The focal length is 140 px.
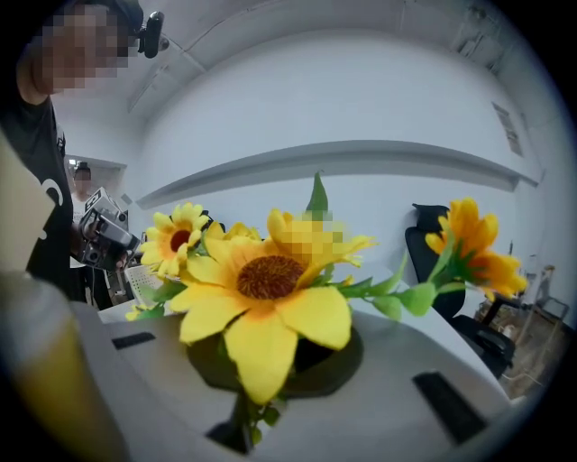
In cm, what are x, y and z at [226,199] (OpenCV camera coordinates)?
(-48.8, -25.4, 110.4)

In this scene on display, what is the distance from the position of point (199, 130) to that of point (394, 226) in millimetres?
1795

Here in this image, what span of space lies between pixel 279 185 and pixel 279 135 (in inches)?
13.27

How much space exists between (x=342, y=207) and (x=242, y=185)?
77.8 cm

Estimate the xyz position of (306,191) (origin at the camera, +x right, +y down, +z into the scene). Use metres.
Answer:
(0.152, -0.257, 0.899)

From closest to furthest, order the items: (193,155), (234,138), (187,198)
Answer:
(234,138)
(193,155)
(187,198)

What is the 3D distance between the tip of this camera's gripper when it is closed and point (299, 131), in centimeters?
92.9

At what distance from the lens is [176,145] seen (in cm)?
112.9

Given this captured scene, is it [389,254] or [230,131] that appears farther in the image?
[230,131]

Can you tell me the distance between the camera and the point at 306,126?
2.392 ft

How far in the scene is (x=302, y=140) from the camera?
29.17 inches

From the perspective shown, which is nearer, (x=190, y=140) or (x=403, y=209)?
(x=403, y=209)

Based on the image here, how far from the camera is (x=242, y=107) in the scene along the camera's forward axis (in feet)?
2.813

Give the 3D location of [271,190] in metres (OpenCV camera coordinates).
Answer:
(-0.087, -0.283, 0.973)

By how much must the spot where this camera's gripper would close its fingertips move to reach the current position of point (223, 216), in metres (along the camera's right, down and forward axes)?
(-0.519, -0.169, 1.017)

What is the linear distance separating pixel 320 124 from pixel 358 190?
478mm

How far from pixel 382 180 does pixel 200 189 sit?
154.0 cm

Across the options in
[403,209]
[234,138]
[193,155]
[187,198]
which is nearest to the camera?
[403,209]

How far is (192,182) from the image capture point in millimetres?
1220

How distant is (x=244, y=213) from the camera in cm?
105.3

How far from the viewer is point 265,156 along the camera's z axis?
86.1cm

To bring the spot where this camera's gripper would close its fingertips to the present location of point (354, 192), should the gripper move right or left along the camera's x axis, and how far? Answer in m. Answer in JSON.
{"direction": "right", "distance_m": 0.466}

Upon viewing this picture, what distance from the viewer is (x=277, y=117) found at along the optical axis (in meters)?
0.781

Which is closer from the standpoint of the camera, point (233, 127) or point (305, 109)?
point (305, 109)

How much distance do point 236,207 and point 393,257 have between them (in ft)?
3.964

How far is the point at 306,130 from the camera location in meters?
0.729

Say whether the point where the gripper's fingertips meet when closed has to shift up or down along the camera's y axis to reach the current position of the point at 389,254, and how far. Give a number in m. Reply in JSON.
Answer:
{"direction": "down", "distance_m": 0.106}
